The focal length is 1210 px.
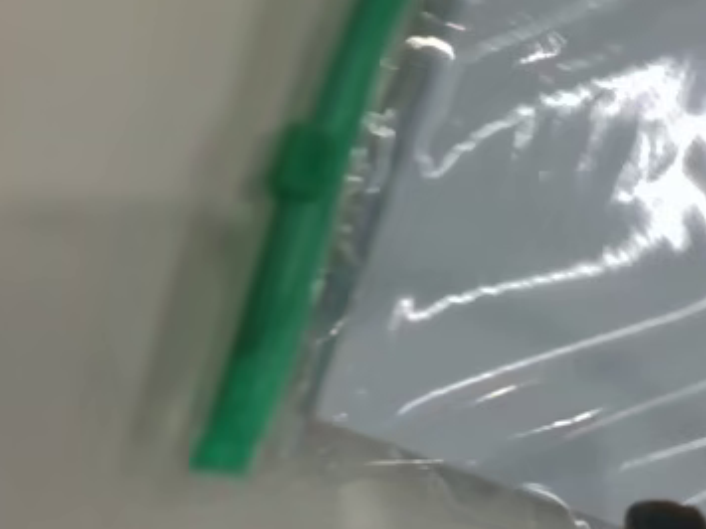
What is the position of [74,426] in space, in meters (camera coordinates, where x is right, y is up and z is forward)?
(-0.041, -0.024, 0.184)

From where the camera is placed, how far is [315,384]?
0.197m

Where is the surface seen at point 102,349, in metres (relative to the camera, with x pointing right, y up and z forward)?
(-0.037, -0.013, 0.185)

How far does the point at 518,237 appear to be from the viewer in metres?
0.208

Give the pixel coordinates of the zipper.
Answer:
(335, 160)

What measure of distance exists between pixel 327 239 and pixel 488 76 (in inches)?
1.56

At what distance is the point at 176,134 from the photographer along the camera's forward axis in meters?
0.188

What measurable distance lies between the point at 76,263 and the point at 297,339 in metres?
0.036

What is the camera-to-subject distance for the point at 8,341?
181mm

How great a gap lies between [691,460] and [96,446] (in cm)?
10.7

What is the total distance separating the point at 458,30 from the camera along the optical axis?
20.4cm

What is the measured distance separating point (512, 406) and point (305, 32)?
0.072 meters

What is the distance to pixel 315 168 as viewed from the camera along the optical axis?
193 millimetres

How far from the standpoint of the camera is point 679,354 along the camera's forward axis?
8.63 inches

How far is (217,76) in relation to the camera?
19.0cm
